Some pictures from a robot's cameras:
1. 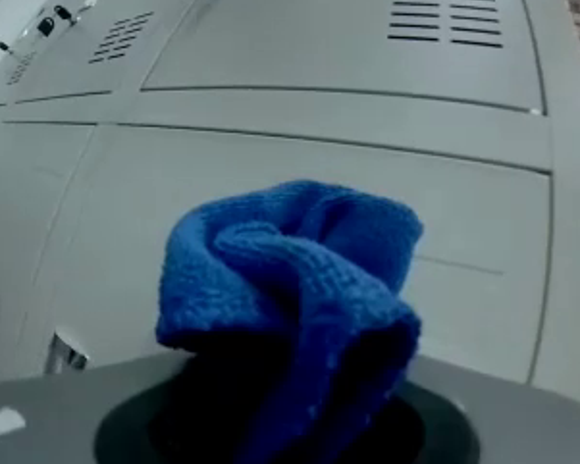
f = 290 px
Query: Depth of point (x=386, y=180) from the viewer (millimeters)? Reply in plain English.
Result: Seen from the camera, point (x=386, y=180) lies at a depth of 120 mm.
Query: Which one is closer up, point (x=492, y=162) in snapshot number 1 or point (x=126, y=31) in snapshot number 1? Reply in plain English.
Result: Of point (x=492, y=162) in snapshot number 1 and point (x=126, y=31) in snapshot number 1, nearest the camera position is point (x=492, y=162) in snapshot number 1.
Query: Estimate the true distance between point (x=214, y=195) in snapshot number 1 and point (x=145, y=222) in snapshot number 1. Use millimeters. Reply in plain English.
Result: The actual distance between point (x=214, y=195) in snapshot number 1 and point (x=145, y=222) in snapshot number 1 is close to 46 mm.
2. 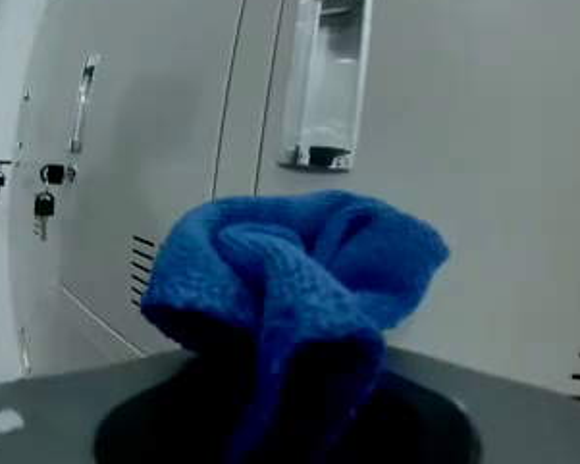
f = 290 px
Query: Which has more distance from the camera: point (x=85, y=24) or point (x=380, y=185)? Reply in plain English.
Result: Of the two, point (x=380, y=185) and point (x=85, y=24), the farther is point (x=85, y=24).
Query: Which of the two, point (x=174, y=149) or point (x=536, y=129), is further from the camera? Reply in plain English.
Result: Of the two, point (x=174, y=149) and point (x=536, y=129), the farther is point (x=174, y=149).
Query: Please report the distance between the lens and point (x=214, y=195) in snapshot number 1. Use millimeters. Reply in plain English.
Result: Relative to the camera, point (x=214, y=195) in snapshot number 1 sits at a depth of 144 mm.
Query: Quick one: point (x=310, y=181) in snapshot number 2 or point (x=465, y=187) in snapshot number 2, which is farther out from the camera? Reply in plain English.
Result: Comparing point (x=310, y=181) in snapshot number 2 and point (x=465, y=187) in snapshot number 2, the more distant object is point (x=310, y=181) in snapshot number 2.
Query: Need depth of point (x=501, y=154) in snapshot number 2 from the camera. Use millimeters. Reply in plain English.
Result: The depth of point (x=501, y=154) in snapshot number 2 is 101 mm.
